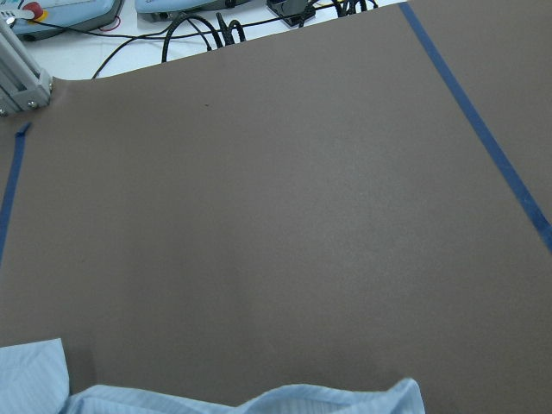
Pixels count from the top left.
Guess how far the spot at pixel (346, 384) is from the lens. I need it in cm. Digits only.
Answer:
23.3
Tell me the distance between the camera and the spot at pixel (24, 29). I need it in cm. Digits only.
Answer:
64.5
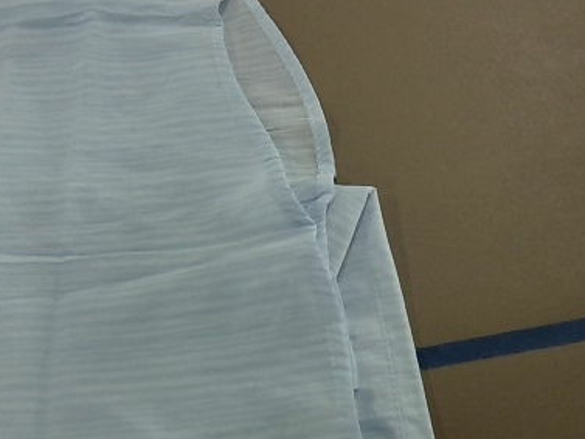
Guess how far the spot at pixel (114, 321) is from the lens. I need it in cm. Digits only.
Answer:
35.2
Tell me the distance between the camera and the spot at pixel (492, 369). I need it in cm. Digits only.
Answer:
29.9
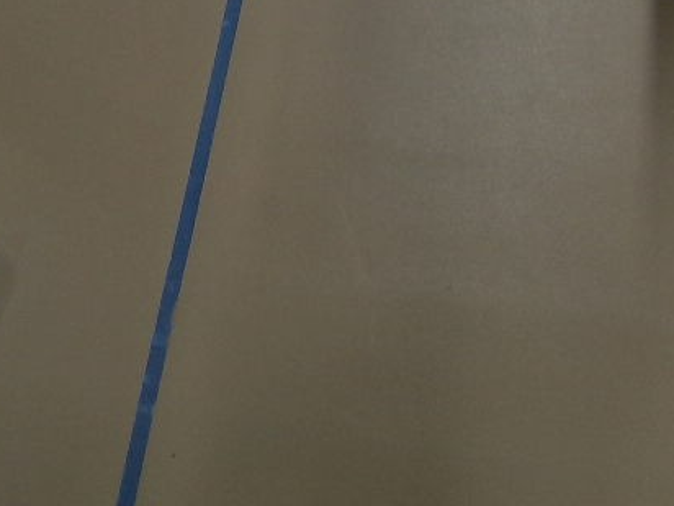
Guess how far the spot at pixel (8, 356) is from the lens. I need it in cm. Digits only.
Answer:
44.0
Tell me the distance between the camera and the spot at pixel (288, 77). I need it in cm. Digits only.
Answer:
46.1
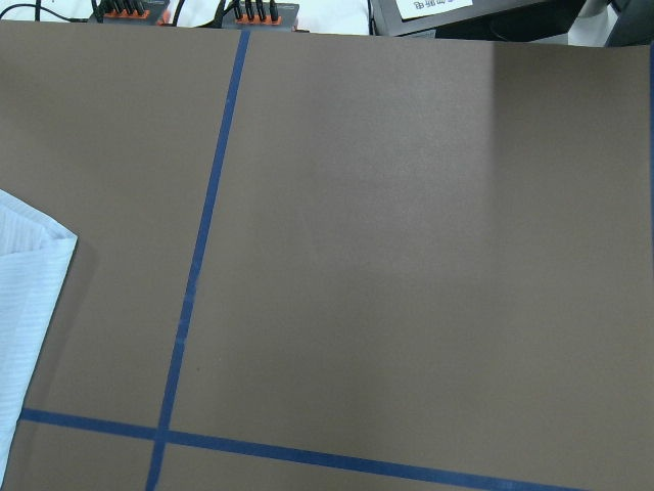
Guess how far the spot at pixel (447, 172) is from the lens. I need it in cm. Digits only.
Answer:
43.6
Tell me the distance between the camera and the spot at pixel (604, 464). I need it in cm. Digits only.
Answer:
36.3
